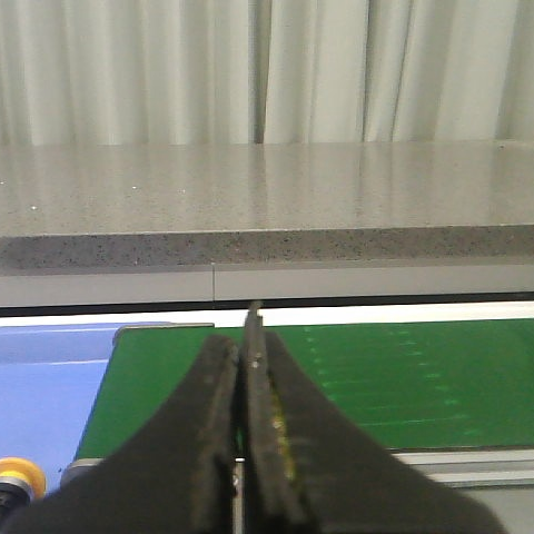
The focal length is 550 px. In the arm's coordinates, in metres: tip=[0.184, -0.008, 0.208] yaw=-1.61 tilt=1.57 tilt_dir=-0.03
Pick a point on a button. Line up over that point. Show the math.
Button: at (9, 485)
Spot straight below the gripper: below the picture
Error right in the picture ≈ -0.131 m
Error up in the picture ≈ 0.161 m
Picture right, in the arm's axes = (cos(yaw), sin(yaw)) = (cos(-1.61), sin(-1.61)) = (-0.039, -0.999)
Picture up, in the arm's axes = (-sin(yaw), cos(yaw)) = (0.999, -0.039)
Move = error right · picture right + error up · picture up = -0.131 · (-0.039, -0.999) + 0.161 · (0.999, -0.039) = (0.166, 0.125) m
Target = tip + move = (0.184, -0.008) + (0.166, 0.125) = (0.350, 0.117) m
Length of the move = √(0.166² + 0.125²) = 0.208 m
Lined up to begin with (within 0.02 m)? 0.208 ≥ 0.02, so no
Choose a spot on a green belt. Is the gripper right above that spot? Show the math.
Green belt: at (417, 379)
Spot straight below the gripper: below the picture
Error right in the picture ≈ 0.124 m
Error up in the picture ≈ 0.214 m
Picture right, in the arm's axes = (cos(yaw), sin(yaw)) = (cos(-1.61), sin(-1.61)) = (-0.039, -0.999)
Picture up, in the arm's axes = (-sin(yaw), cos(yaw)) = (0.999, -0.039)
Move = error right · picture right + error up · picture up = 0.124 · (-0.039, -0.999) + 0.214 · (0.999, -0.039) = (0.209, -0.132) m
Target = tip + move = (0.184, -0.008) + (0.209, -0.132) = (0.393, -0.140) m
Length of the move = √(0.209² + (-0.132)²) = 0.247 m
Lined up (within 0.02 m)? 0.247 ≥ 0.02, so no
